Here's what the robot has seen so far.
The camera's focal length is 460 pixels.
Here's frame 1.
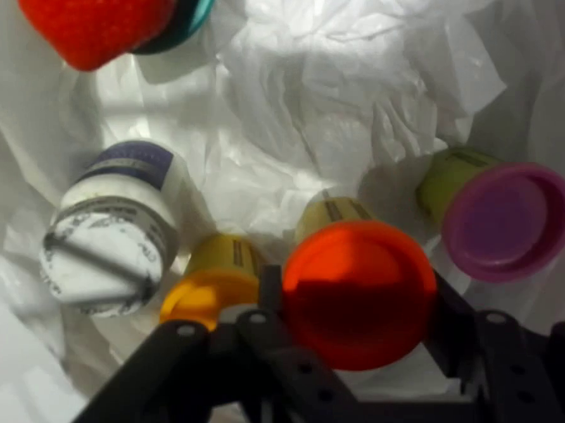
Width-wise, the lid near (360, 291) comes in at five centimetres.
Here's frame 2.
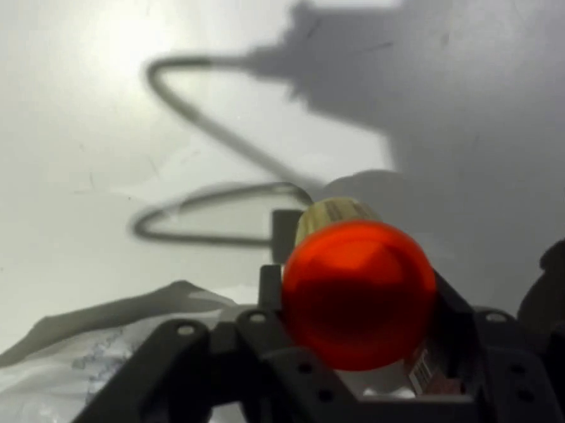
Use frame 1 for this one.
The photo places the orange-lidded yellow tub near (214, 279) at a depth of nineteen centimetres.
